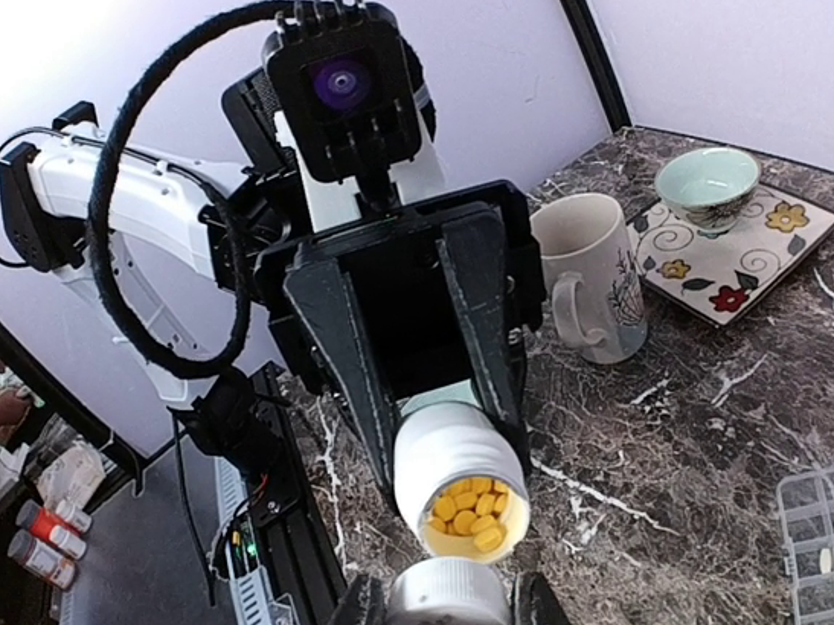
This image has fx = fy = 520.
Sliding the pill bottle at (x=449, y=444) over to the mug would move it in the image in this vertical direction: up.
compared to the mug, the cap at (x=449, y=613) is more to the left in this shot.
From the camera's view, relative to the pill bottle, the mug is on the right.
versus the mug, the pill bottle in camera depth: closer
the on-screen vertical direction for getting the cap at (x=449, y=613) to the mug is up
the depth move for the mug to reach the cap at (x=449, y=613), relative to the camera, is closer
